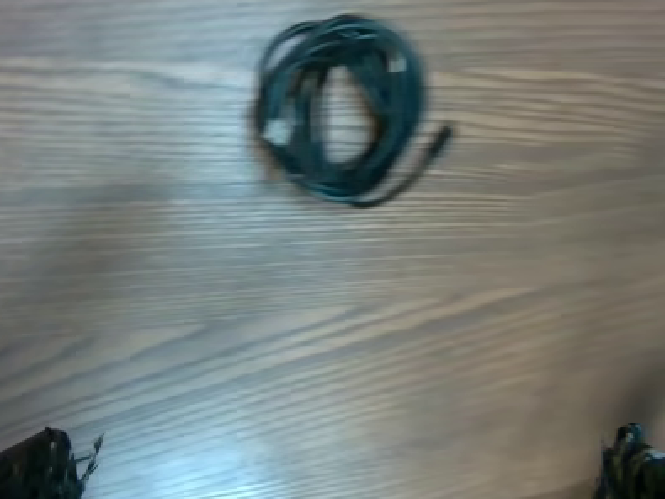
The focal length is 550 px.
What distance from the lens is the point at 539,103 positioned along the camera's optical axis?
0.409 meters

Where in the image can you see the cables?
(344, 107)

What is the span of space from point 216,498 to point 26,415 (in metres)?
0.135

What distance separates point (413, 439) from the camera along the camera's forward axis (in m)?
0.414

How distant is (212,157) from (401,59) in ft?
0.446

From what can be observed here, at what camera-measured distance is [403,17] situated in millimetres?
371

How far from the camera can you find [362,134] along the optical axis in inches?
14.71

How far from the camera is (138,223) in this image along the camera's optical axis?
1.118ft

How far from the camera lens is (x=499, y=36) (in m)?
0.393

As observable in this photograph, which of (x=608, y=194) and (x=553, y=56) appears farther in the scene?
(x=608, y=194)

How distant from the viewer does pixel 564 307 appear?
0.438m

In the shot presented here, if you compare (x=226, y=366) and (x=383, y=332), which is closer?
(x=226, y=366)

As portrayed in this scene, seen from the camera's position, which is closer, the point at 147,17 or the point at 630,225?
the point at 147,17

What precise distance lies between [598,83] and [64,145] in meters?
0.381

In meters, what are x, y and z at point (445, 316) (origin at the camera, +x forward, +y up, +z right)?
(0.409, -0.050, 0.085)

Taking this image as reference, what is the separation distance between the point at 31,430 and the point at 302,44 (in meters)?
0.292

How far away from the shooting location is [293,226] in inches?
14.48

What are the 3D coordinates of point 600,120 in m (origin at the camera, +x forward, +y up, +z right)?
(0.426, 0.101, 0.210)
